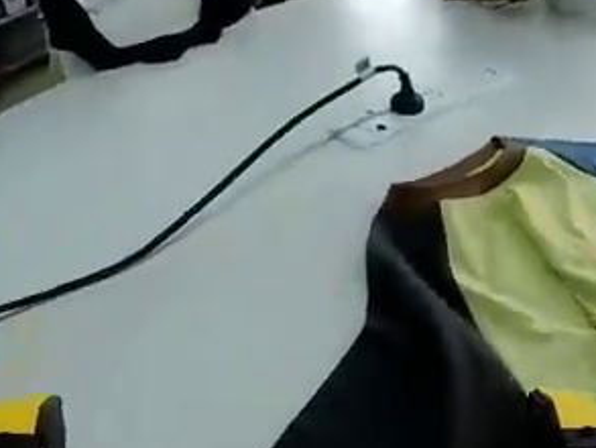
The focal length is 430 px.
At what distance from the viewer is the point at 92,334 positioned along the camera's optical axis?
0.894ft

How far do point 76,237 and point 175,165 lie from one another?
126mm

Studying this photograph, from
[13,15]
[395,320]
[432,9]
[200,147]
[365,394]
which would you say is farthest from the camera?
[13,15]

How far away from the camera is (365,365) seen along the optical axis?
233 millimetres

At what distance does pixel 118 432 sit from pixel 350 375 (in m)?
0.142

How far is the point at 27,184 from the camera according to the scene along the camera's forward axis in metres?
0.447

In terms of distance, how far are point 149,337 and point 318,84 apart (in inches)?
14.89

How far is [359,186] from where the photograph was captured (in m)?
0.356

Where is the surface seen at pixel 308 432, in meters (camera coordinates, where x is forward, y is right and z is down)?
(0.207, 0.005, 0.110)

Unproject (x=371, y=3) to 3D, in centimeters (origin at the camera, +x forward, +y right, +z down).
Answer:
(81.6, 15.7, -47.0)

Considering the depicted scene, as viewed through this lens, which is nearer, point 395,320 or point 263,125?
point 395,320

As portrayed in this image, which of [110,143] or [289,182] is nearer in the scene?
[289,182]

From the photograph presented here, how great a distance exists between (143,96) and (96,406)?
477 millimetres

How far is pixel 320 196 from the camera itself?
13.87 inches

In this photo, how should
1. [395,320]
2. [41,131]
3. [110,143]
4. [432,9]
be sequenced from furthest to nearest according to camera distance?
1. [432,9]
2. [41,131]
3. [110,143]
4. [395,320]

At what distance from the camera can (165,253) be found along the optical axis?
326mm

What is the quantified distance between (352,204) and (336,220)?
2.3 centimetres

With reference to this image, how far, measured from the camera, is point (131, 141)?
47.9cm

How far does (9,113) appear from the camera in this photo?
0.682m

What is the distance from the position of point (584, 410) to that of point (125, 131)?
1.763 feet

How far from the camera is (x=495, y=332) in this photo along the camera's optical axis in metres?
0.230

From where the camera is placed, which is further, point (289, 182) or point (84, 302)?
point (289, 182)

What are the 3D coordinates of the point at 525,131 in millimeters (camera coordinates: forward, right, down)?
(388, 235, -94)
